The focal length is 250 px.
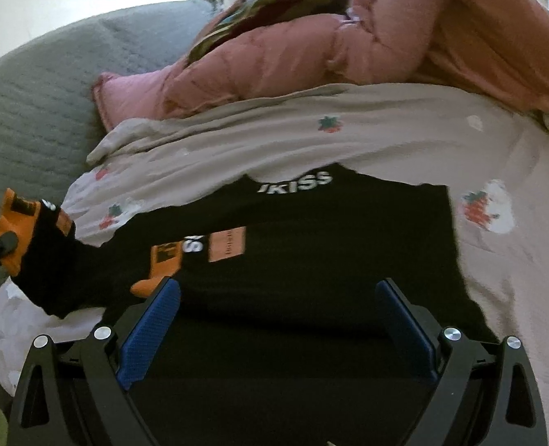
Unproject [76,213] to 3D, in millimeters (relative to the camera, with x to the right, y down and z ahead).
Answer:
(-440, -15, 430)

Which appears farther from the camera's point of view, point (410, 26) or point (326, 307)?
point (410, 26)

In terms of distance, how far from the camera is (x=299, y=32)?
0.435 metres

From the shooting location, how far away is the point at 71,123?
0.567 m

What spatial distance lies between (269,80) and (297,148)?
21.9cm

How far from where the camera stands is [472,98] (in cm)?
35.0

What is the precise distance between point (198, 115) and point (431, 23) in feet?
1.864

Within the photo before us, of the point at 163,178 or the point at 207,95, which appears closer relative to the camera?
the point at 163,178

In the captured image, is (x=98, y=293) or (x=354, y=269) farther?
(x=98, y=293)

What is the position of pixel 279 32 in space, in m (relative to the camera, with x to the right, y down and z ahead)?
(0.010, -0.429, 0.452)

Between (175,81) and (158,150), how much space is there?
0.607ft

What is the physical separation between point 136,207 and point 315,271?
1.113ft

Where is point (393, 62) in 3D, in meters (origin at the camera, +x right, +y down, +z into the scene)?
(0.235, -0.315, 0.380)

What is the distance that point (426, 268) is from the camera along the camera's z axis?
0.625 ft

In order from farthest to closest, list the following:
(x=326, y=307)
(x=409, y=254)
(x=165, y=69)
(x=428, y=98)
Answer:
(x=165, y=69) > (x=428, y=98) > (x=409, y=254) > (x=326, y=307)

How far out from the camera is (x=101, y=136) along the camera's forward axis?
679mm

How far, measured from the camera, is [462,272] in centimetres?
18.8

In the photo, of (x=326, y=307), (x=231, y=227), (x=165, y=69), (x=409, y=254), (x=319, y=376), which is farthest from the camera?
(x=165, y=69)

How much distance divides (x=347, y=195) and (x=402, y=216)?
71mm

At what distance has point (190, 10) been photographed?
1047 mm

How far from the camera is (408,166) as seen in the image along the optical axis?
30.1 centimetres

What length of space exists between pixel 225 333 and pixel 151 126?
1.982ft

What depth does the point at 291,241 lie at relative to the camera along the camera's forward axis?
0.253 m
